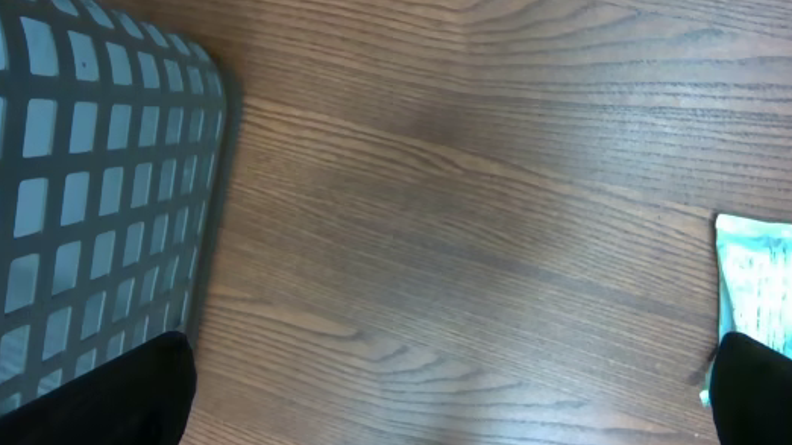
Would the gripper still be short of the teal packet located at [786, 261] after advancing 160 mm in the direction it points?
yes
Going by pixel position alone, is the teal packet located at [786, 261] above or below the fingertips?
above
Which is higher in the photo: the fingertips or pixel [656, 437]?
the fingertips
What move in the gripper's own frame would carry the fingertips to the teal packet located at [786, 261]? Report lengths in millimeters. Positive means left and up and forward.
[-234, -120, 207]
